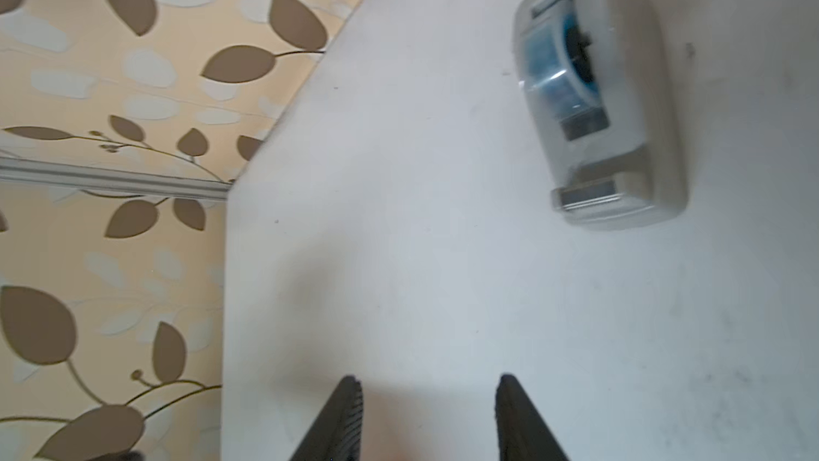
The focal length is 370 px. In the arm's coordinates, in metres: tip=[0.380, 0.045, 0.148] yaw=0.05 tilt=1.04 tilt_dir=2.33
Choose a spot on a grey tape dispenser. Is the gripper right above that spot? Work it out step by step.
Grey tape dispenser: at (599, 105)
Spot straight below the gripper: (423, 395)
Error right in the image ~ 0.017 m
Error up in the image ~ 0.099 m
Image right, in the arm's axes = (cos(yaw), sin(yaw)) = (cos(0.05), sin(0.05)) = (0.999, 0.050)
Image up, in the arm's axes = (-sin(yaw), cos(yaw)) = (-0.050, 0.999)
Move = error right * image right + error up * image up = 0.017 * (0.999, 0.050) + 0.099 * (-0.050, 0.999) = (0.012, 0.100) m
New position = tip + move = (0.380, 0.045) + (0.012, 0.100) = (0.392, 0.145) m
Distance to move = sqrt(0.012**2 + 0.100**2) = 0.101 m
Lined up (within 0.02 m)? 0.101 >= 0.02, so no
